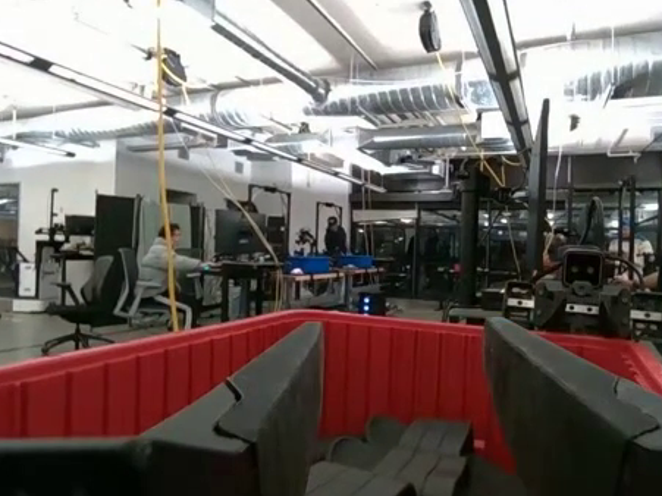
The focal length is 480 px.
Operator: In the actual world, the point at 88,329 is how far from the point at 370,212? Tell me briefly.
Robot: Looks like 3.35m.
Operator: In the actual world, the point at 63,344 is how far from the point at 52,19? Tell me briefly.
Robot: Looks like 2.71m.
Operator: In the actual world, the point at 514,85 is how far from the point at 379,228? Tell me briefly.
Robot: Looks like 2.99m.
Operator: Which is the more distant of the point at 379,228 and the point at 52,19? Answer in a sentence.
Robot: I think the point at 379,228.
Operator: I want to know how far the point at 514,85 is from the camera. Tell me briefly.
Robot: 3.15m, roughly.
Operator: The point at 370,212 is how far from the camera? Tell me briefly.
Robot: Approximately 5.97m.
